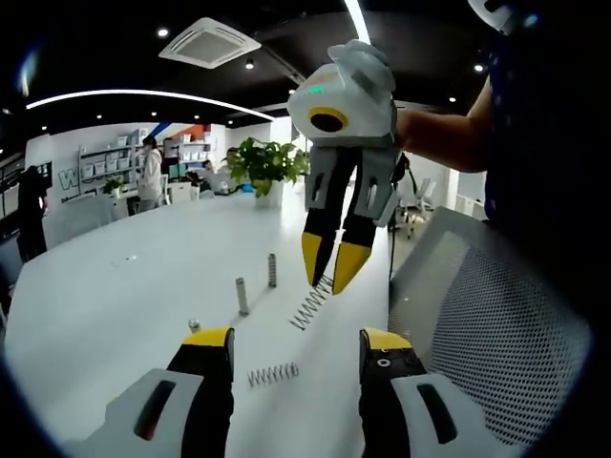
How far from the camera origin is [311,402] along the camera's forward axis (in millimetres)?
143

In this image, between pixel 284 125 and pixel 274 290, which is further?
pixel 284 125

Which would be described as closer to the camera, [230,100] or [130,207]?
[130,207]

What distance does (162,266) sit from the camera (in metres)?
0.372

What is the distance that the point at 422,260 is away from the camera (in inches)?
11.59

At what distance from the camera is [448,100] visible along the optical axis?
2.889 meters

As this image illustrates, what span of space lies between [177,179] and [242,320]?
401.7 centimetres

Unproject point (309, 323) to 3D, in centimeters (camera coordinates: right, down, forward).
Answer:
(1.0, 11.8, 25.2)

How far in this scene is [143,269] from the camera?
352mm

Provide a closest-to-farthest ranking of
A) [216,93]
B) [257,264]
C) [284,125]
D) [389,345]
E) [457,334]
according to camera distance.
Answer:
[389,345] < [457,334] < [257,264] < [216,93] < [284,125]

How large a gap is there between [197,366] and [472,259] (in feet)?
0.913

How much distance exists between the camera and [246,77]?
3.277 m

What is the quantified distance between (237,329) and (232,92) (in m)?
5.403

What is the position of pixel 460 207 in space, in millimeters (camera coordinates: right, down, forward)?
(3491, -620, 3402)

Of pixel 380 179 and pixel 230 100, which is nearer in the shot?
pixel 380 179

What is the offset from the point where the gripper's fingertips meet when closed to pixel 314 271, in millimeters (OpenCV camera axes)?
(7, -27, 58)

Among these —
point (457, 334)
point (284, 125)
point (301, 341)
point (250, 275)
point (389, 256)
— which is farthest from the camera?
point (284, 125)

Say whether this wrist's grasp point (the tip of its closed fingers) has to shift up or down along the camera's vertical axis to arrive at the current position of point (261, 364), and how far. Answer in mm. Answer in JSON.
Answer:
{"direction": "down", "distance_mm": 83}

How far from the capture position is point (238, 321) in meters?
0.250

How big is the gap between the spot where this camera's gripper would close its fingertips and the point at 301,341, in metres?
0.128

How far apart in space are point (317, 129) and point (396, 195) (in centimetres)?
8.0

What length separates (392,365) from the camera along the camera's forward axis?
64 millimetres

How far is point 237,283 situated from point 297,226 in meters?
0.426

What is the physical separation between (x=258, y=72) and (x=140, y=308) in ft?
15.146

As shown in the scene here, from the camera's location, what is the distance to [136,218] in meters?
0.790

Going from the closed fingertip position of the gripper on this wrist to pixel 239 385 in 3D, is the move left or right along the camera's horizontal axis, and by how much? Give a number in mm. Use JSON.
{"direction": "left", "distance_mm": 67}

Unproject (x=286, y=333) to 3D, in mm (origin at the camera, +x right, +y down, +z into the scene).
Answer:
(-19, 124, 234)
